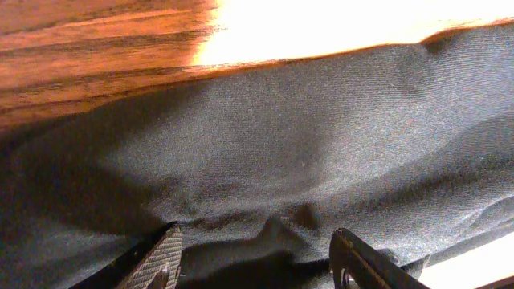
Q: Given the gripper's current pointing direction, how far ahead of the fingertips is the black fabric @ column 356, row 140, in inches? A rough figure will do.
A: 1
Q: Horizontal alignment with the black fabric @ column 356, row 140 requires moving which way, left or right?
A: right
